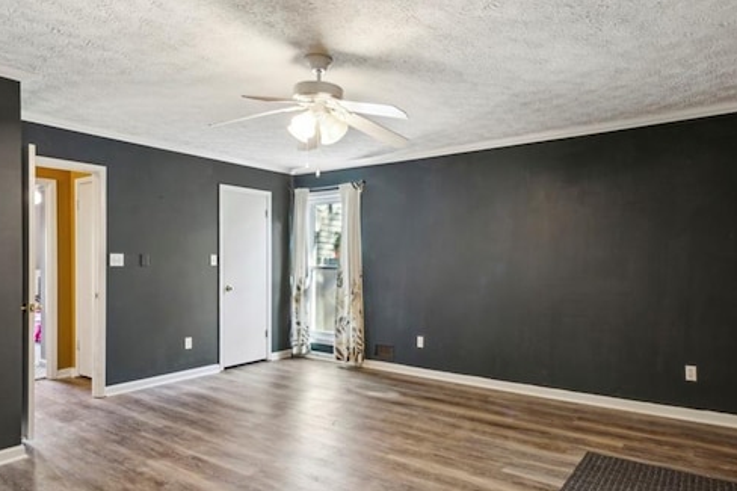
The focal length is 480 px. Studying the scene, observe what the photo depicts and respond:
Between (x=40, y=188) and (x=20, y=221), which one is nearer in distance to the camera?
(x=20, y=221)

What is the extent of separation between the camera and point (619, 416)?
3762 mm

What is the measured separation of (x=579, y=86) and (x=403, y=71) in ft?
4.07

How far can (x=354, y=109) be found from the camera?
2.79 meters

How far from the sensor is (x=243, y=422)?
3.83 meters

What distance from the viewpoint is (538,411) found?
3.94m

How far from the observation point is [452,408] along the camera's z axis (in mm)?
4081

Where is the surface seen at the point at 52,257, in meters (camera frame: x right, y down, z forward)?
(-3.50, 0.15, 5.64)

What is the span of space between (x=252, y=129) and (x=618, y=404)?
13.4 feet

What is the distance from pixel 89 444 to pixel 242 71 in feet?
9.01

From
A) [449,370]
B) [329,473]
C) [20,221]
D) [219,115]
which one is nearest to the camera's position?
[329,473]

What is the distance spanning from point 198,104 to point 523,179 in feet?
9.72

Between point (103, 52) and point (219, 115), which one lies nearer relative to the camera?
point (103, 52)

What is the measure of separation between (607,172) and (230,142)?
12.1 feet

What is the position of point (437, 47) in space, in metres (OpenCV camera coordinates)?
(0.40, -1.11, 2.73)

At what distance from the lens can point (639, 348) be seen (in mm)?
3884

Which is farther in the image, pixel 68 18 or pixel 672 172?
pixel 672 172

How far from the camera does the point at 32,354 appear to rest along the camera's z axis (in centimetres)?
354

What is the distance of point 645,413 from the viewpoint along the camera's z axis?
12.5 feet

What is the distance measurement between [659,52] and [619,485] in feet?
8.22

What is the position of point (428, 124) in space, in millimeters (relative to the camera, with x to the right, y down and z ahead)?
(540, -1056, 4248)

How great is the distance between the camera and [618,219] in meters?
4.06

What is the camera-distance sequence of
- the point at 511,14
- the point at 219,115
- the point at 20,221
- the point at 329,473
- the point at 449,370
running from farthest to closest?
the point at 449,370
the point at 219,115
the point at 20,221
the point at 329,473
the point at 511,14
